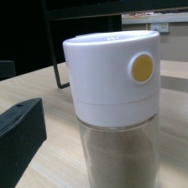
<question>Depth estimate for pixel (9, 126), please. Measure in metres.</question>
<answer>0.071</answer>
<question>Work out how far the shaker at (116, 116) is from the camera's viewpoint. Measure in metres.</question>
<answer>0.099</answer>
<question>So which is further, pixel (10, 157) or pixel (177, 64)?</question>
<answer>pixel (177, 64)</answer>
<question>Find the depth of pixel (184, 80). Measure in metres.</question>
<answer>0.410</answer>
